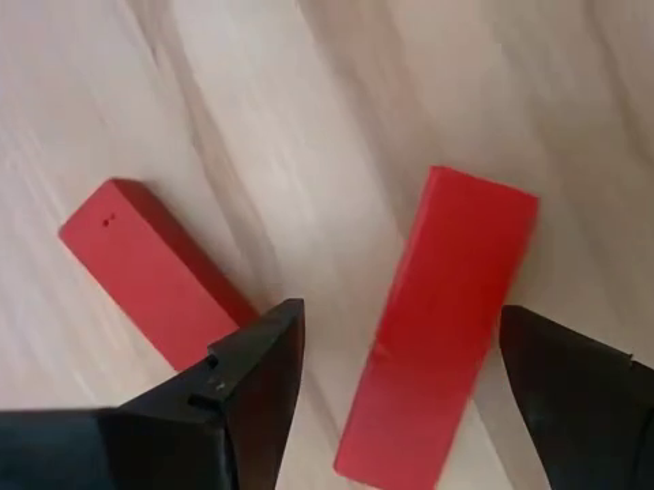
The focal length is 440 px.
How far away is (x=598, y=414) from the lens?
0.214ft

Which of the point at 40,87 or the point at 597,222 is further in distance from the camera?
the point at 40,87

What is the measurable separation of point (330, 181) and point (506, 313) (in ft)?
0.22

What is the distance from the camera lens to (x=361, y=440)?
0.12m

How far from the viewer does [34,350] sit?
16.4cm

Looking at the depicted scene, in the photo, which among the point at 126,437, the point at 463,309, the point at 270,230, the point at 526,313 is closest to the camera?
the point at 126,437

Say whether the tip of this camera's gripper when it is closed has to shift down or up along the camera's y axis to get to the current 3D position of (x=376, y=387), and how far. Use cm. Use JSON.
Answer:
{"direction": "down", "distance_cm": 2.0}

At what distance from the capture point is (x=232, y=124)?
0.471ft

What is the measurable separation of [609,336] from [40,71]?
0.20 meters

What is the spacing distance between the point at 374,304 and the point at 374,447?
4.1 cm

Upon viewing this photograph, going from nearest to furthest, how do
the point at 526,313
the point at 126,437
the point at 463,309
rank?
the point at 126,437
the point at 526,313
the point at 463,309

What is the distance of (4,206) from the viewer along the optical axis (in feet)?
0.53

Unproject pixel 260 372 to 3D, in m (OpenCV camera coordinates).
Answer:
(-0.010, 0.020, 0.071)

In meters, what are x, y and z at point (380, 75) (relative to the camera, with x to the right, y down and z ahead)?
(0.016, -0.051, 0.133)

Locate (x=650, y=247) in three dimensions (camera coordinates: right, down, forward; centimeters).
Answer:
(9.5, 0.1, 12.0)

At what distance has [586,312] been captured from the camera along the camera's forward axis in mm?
125

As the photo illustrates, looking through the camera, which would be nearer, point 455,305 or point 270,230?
point 455,305

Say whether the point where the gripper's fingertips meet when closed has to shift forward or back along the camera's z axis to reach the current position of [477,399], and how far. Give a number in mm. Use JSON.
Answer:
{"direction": "forward", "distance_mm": 26}

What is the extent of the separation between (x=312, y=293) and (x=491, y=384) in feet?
0.21

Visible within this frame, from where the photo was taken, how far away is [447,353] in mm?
117

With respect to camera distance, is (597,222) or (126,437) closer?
(126,437)

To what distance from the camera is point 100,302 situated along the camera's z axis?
15.7 cm

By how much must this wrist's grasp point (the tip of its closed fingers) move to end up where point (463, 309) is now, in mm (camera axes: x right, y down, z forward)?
(15, -3, 8)

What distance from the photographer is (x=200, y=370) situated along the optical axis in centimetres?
7.0

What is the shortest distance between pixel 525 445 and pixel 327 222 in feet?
0.31

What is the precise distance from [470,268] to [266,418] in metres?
0.07

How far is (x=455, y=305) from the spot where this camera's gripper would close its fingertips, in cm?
1.5
